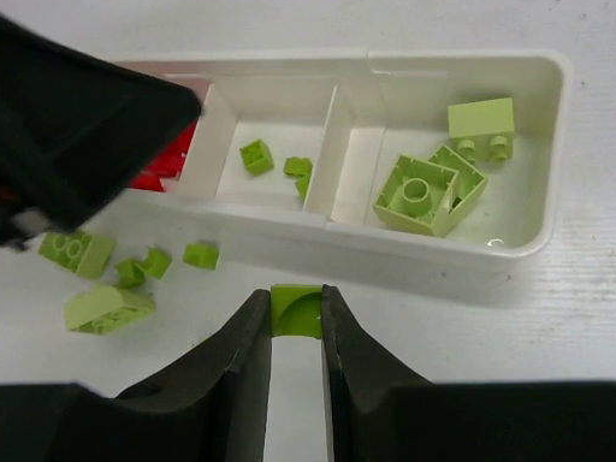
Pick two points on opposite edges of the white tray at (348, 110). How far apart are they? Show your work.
Actual size: about 10.2 cm
Edge pixels: (341, 52), (341, 244)
Apparent size = 244 - 52 = 192 px
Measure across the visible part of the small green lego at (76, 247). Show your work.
Actual size: about 3.0 cm
Edge pixels: (66, 269), (84, 231)
Apparent size = sqrt((84 - 66)^2 + (269 - 231)^2) = 42 px
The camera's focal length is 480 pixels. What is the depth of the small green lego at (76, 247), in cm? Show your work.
Depth = focal length * actual size / apparent size = 480 * 3.0 / 42 = 34.3 cm
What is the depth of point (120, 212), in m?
0.358
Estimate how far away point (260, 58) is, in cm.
26.8
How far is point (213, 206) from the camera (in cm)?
25.1
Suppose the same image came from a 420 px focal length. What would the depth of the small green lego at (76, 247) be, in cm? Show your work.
Depth = focal length * actual size / apparent size = 420 * 3.0 / 42 = 30.0 cm
